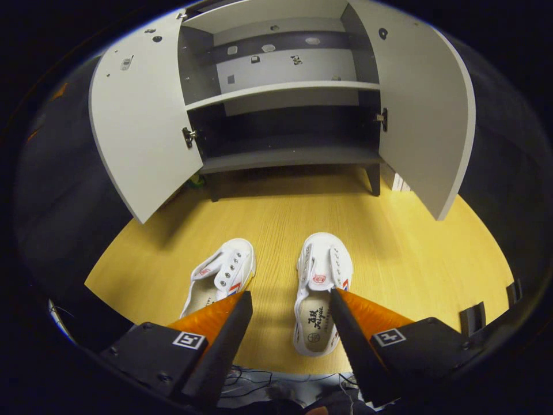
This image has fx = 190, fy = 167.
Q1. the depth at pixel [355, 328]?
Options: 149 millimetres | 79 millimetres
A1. 79 millimetres

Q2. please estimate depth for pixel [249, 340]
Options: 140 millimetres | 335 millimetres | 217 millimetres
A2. 217 millimetres

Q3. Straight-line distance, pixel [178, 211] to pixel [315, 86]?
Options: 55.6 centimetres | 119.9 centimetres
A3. 55.6 centimetres

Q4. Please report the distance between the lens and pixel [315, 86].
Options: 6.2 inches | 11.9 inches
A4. 11.9 inches

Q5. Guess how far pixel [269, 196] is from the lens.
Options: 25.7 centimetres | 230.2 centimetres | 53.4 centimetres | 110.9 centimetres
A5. 53.4 centimetres

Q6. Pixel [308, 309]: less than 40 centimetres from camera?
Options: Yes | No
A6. Yes

